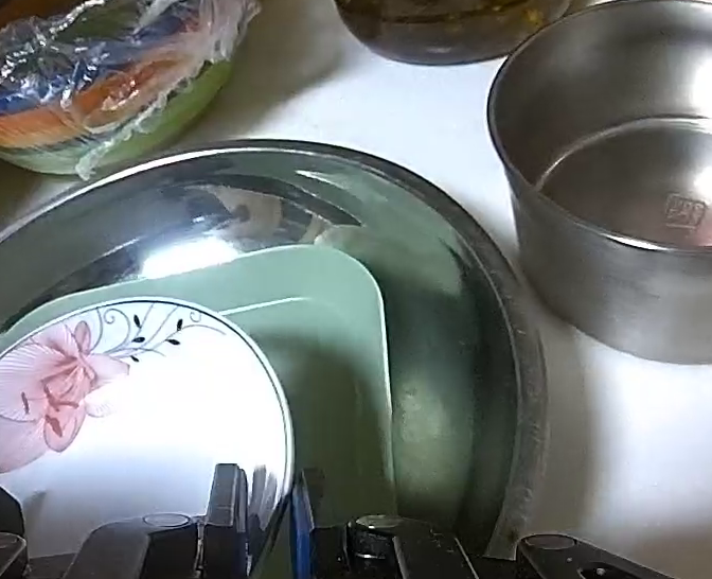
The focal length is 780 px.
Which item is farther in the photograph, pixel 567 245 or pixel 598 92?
pixel 598 92

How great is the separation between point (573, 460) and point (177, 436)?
0.10 meters

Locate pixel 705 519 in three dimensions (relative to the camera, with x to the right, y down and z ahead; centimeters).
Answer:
(8.7, 5.5, 17.6)

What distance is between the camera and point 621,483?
18.8 cm

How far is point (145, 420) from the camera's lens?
174 millimetres

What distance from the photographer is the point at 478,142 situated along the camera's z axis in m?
0.28

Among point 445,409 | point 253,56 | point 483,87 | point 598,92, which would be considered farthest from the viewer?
point 253,56

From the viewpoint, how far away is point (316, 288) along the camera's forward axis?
240mm

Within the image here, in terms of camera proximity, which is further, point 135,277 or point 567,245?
point 135,277

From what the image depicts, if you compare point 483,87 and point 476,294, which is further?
point 483,87

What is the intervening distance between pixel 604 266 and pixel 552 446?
0.05 meters

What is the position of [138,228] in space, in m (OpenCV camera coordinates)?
(-0.074, -0.021, 0.263)

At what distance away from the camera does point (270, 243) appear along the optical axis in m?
0.25

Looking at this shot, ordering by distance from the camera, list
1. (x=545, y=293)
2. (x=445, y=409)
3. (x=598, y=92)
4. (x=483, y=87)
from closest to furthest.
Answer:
(x=445, y=409) → (x=545, y=293) → (x=598, y=92) → (x=483, y=87)

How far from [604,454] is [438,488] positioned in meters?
0.05

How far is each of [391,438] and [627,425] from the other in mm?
63

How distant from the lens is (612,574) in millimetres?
84

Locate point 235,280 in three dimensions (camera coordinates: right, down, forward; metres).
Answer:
(-0.038, -0.003, 0.249)

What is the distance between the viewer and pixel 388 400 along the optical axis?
0.664ft

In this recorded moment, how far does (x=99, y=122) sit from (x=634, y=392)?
20.6 cm

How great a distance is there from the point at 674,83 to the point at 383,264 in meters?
0.12

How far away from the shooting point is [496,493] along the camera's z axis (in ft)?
0.53

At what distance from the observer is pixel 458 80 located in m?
0.31
